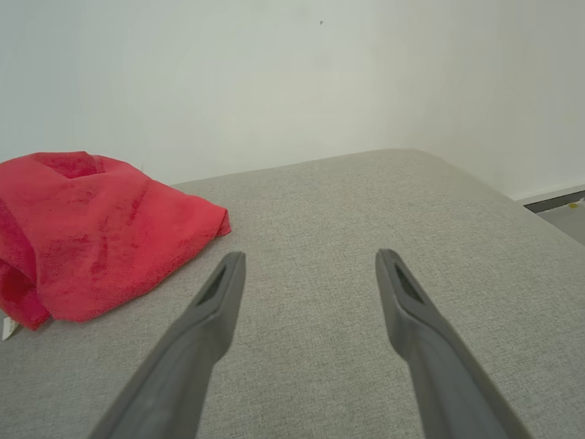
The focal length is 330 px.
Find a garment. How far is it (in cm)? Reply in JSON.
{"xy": [71, 232], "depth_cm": 24.5}
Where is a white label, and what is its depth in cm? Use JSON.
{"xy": [11, 324], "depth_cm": 26.0}
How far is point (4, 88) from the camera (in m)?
0.502
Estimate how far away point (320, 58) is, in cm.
60.3
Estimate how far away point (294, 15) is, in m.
0.560
